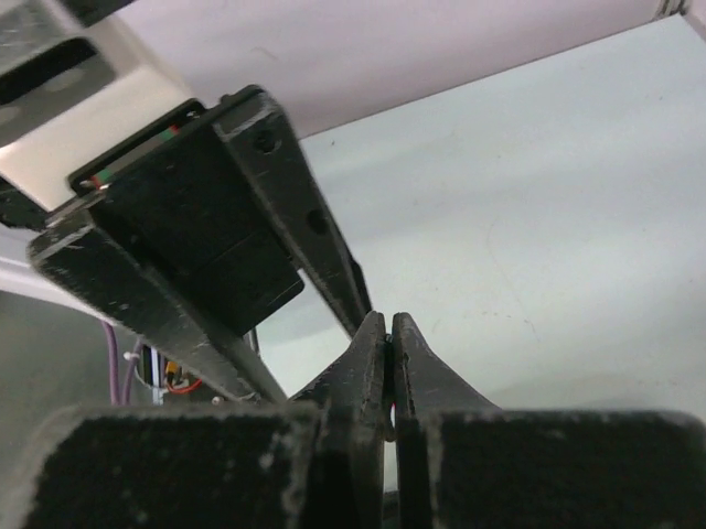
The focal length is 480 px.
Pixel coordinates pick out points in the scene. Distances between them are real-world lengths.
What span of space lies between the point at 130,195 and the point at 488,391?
0.43 metres

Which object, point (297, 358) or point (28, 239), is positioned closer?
point (28, 239)

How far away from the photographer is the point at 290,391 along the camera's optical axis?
55.1 centimetres

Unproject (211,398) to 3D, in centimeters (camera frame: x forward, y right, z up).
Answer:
(56.2, -16.3, -15.5)

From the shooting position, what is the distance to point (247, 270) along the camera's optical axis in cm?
19.7

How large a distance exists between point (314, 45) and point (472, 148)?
9.89 inches

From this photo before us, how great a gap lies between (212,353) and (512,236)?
18.59 inches

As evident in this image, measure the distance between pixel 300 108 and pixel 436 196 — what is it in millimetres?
261

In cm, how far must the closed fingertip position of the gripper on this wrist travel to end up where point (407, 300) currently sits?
41.9

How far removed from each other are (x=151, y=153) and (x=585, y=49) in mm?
714

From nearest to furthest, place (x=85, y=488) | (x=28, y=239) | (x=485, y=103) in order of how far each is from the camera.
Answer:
(x=85, y=488)
(x=28, y=239)
(x=485, y=103)

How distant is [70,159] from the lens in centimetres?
14.7

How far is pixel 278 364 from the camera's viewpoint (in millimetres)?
568

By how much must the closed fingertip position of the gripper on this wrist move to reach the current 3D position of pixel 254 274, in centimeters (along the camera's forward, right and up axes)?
(5.1, -5.2, 1.4)

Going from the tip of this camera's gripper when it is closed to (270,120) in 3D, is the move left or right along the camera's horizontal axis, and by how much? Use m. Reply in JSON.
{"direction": "left", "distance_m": 0.037}

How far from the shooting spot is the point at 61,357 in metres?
0.64

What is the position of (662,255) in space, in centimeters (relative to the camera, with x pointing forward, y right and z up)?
(51.3, 35.4, 1.1)

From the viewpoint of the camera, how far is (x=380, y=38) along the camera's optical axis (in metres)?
0.64

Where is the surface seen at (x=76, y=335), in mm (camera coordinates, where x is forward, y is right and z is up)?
(651, -361, -94)

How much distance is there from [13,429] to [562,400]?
2.124 ft

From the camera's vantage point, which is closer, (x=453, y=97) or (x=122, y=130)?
(x=122, y=130)

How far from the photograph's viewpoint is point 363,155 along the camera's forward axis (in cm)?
67.3

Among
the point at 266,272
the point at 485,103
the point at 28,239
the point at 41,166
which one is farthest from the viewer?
the point at 485,103

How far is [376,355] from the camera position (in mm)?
106

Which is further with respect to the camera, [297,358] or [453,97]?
[453,97]

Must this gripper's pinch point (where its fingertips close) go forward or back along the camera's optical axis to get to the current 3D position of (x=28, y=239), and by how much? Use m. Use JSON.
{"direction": "forward", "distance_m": 0.268}

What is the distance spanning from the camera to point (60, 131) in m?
0.14
